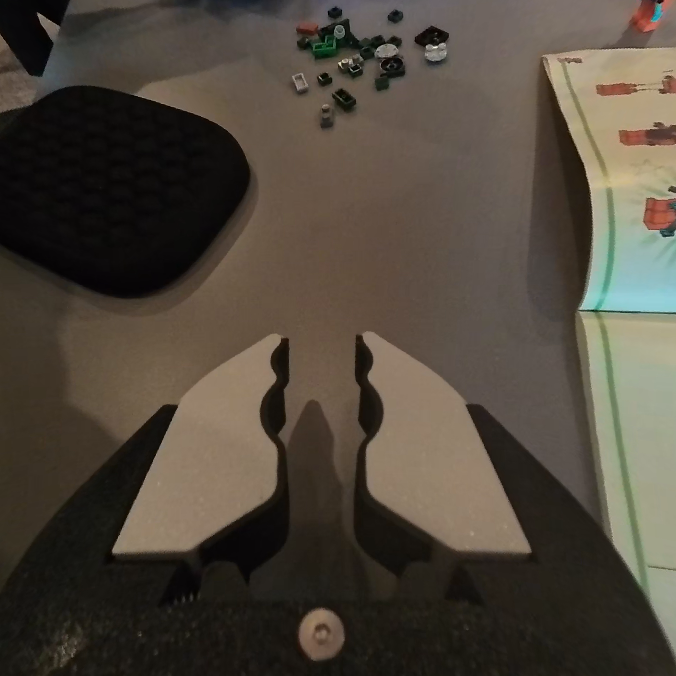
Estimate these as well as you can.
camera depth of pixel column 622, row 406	158 mm
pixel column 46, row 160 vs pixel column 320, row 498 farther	pixel column 46, row 160
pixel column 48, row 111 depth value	264 mm
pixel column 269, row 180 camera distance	240 mm
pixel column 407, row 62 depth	275 mm
